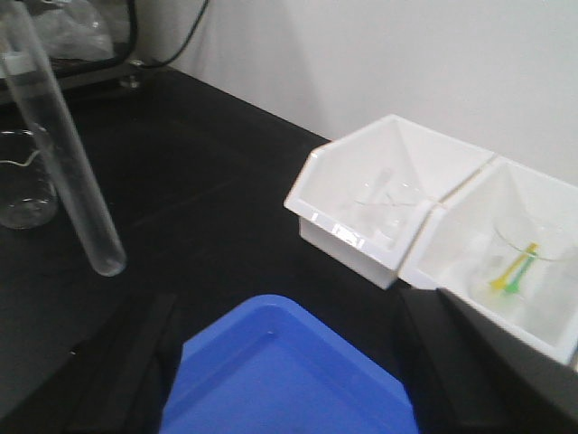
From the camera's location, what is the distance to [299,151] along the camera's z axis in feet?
2.617

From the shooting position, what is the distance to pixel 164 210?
2.036ft

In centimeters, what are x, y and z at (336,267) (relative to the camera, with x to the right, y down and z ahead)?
(5.8, 7.7, 54.6)

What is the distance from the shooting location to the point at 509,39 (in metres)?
0.583

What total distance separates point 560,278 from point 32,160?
60.9 cm

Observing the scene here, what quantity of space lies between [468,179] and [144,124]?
0.593 meters

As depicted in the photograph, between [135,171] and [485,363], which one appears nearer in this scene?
[485,363]

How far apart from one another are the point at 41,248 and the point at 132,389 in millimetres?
538

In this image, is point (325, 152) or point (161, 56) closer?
point (325, 152)

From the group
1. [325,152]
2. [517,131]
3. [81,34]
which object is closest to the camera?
[325,152]

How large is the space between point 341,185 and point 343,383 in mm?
266

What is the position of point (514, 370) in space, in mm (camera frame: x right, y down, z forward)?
(38, 28, 75)

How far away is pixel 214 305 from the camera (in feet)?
1.585

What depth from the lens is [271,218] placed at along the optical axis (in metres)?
0.623

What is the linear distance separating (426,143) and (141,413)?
2.021 feet

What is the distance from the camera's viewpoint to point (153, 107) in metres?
0.906

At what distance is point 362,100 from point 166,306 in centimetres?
71.1

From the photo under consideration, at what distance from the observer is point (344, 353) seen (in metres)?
0.401

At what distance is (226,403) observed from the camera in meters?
0.388

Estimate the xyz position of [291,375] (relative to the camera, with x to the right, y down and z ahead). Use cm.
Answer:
(0.2, 15.8, 41.4)

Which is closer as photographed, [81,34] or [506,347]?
[506,347]

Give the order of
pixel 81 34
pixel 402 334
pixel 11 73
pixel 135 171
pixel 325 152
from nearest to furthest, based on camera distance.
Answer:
pixel 402 334 → pixel 11 73 → pixel 325 152 → pixel 135 171 → pixel 81 34

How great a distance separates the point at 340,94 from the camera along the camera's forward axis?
2.601 feet
